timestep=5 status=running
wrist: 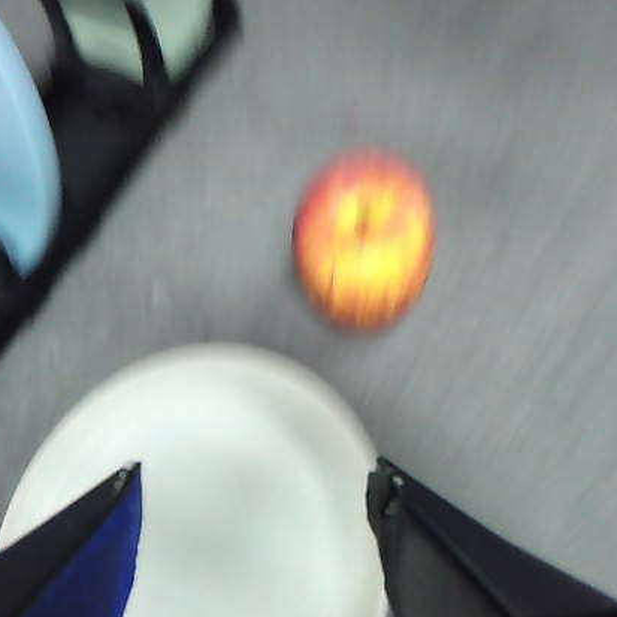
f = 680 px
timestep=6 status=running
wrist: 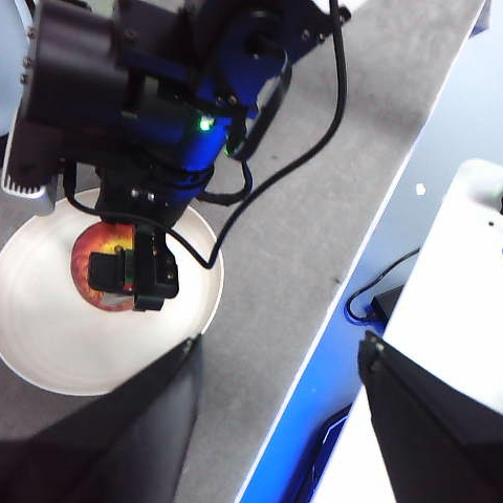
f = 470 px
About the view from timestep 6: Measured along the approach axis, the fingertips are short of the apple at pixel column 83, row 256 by 0.22 meters.
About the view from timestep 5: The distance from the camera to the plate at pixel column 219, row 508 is 0.34 meters.
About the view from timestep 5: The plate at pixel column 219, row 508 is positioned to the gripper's left.
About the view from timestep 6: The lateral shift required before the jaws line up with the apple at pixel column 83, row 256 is 0.15 meters left.
